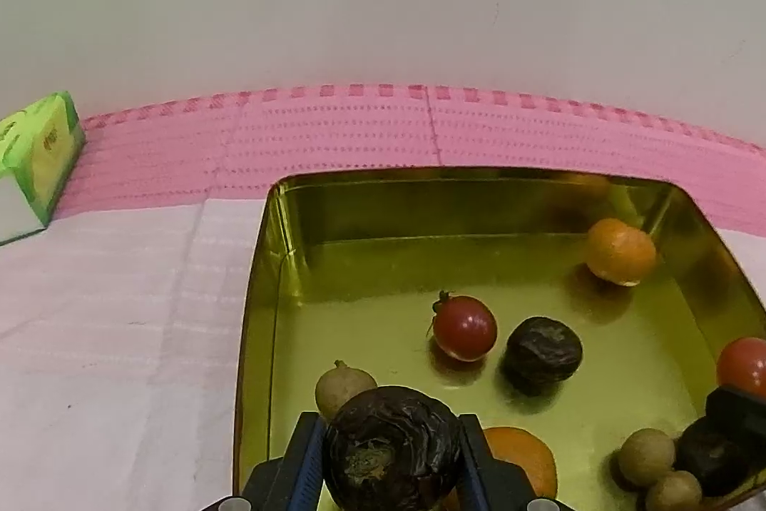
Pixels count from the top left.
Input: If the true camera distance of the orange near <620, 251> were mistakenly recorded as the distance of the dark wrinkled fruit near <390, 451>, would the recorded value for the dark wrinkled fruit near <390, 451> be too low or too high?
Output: Too high
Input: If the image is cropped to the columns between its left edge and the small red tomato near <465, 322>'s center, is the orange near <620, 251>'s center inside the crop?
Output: No
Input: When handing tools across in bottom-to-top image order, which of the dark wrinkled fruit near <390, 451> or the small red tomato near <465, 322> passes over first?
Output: The dark wrinkled fruit
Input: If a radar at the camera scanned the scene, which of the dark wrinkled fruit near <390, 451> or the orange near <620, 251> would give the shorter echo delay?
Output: The dark wrinkled fruit
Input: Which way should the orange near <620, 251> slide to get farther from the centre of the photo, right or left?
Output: Right
